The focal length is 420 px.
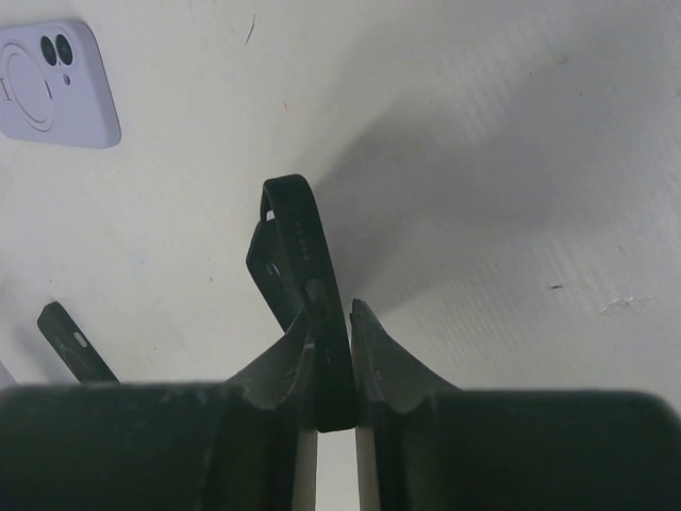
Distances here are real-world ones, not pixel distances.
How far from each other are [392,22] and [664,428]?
0.162 m

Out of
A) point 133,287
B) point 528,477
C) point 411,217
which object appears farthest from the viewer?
point 133,287

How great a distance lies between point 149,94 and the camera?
0.242 m

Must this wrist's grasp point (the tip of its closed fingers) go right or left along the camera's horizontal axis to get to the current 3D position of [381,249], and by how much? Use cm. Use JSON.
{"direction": "right", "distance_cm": 2.1}

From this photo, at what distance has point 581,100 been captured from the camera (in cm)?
13.5

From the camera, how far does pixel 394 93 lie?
0.167 m

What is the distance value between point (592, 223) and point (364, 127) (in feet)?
0.319

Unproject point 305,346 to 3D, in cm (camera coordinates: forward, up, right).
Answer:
(10.0, -2.1, -0.9)

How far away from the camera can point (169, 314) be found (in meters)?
0.338

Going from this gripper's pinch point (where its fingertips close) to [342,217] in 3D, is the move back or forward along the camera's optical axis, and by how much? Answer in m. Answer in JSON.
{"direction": "forward", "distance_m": 0.057}

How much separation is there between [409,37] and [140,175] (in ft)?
0.673

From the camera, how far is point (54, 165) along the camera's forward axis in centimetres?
33.4

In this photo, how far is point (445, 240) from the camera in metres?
0.182

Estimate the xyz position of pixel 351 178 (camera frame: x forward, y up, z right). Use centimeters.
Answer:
(19.4, 3.9, 0.5)

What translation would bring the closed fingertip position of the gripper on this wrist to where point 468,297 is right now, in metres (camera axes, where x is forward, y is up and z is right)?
(0.038, 0.001, 0.059)

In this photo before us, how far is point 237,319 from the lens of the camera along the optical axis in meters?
0.291

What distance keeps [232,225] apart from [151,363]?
22.0 centimetres

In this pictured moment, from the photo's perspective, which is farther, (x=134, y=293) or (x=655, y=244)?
(x=134, y=293)

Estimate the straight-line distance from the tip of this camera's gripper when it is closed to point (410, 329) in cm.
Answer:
7.6

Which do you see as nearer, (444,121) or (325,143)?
(444,121)

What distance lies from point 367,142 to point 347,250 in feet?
0.186

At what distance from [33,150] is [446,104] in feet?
1.153

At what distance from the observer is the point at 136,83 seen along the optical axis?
0.801ft

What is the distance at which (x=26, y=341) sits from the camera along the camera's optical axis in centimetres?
58.3

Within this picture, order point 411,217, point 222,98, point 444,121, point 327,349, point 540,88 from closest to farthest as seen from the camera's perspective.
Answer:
point 327,349 → point 540,88 → point 444,121 → point 411,217 → point 222,98

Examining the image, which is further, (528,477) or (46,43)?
(46,43)

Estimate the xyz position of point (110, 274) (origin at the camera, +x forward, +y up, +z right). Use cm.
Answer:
(36.3, -1.1, -20.4)
